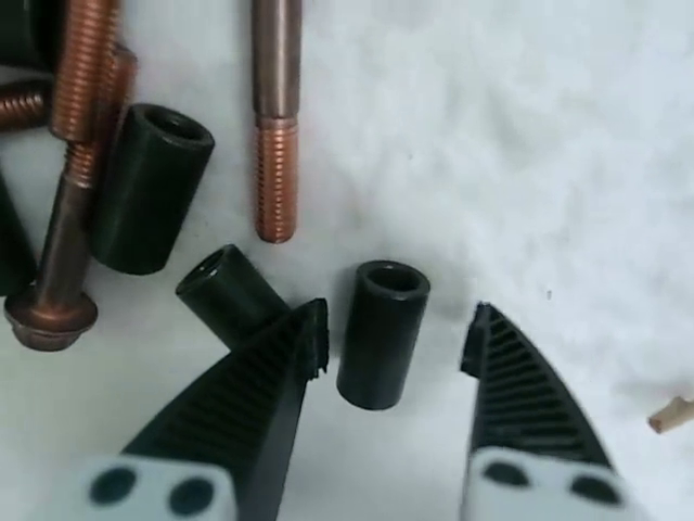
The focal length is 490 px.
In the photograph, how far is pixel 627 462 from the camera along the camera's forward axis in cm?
16.6

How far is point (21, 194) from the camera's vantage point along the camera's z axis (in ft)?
0.425

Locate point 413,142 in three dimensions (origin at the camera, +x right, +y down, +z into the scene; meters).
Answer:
(0.014, -0.029, 0.122)

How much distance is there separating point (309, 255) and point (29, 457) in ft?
0.435

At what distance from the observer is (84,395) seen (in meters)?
0.162

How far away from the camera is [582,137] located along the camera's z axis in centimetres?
12.0

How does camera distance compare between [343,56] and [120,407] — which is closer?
[343,56]

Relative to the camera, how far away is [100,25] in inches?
4.05

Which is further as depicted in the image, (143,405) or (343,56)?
(143,405)

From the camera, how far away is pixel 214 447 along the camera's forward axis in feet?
0.284

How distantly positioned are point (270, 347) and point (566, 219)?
3.26 inches

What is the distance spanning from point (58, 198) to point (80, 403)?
0.254 feet

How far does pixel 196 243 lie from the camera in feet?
0.442

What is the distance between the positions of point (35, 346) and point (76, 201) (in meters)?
0.046

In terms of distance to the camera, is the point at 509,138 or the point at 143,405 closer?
the point at 509,138

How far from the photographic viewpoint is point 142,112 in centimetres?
10.9

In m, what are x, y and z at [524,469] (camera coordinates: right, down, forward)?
(0.027, 0.033, 0.078)

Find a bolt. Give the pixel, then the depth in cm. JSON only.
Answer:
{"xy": [277, 130], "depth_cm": 11.3}
